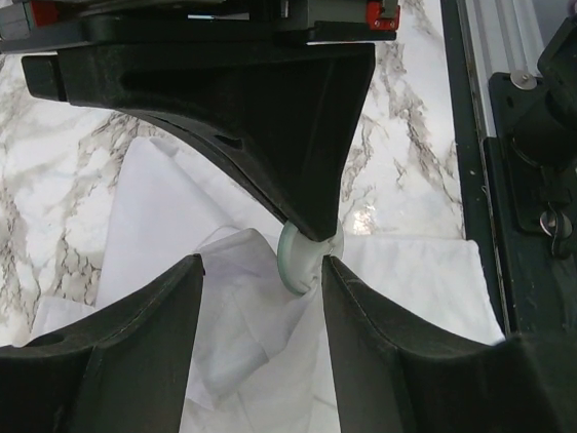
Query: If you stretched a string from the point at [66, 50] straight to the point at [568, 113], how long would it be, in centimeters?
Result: about 37.7 centimeters
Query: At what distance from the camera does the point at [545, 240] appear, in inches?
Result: about 14.9 inches
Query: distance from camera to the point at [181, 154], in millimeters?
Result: about 381 millimeters
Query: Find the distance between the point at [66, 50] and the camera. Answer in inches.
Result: about 3.4 inches
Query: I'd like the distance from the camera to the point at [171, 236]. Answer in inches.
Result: about 12.9 inches
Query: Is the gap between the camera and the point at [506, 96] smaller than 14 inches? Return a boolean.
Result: false
